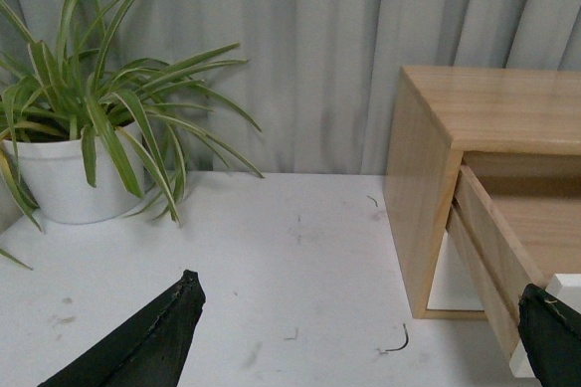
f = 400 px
[INFO] the drawer near <507, 248> horizontal side vs hand: Right
[INFO] fingers to the drawer near <507, 248> forward along the tool axis: 12 centimeters
